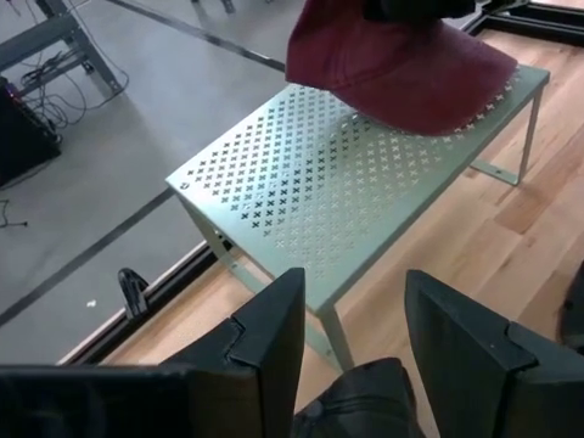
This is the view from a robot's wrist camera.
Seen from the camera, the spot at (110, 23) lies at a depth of 3.76 meters.
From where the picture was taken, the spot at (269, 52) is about 2.69 meters away.
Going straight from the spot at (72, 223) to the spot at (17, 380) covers 2.40 meters.
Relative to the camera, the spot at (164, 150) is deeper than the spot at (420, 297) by 2.27 meters.
